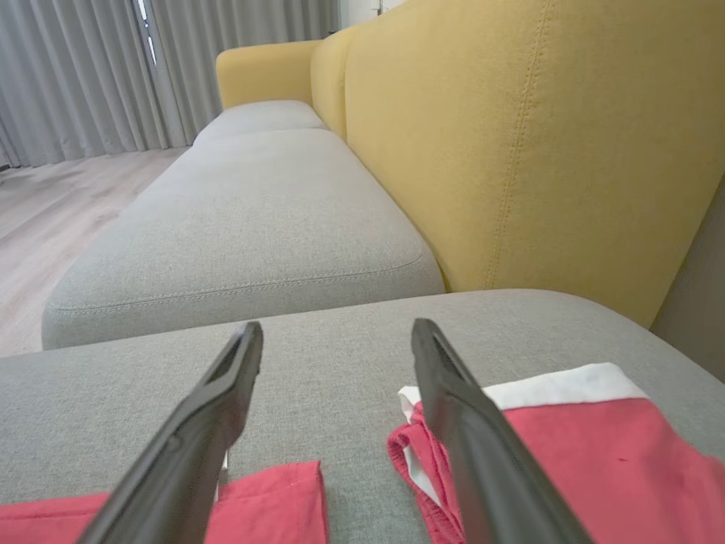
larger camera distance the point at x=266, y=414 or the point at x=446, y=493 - The point at x=266, y=414
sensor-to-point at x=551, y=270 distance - 47.9 cm
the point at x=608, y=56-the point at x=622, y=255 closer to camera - The point at x=608, y=56
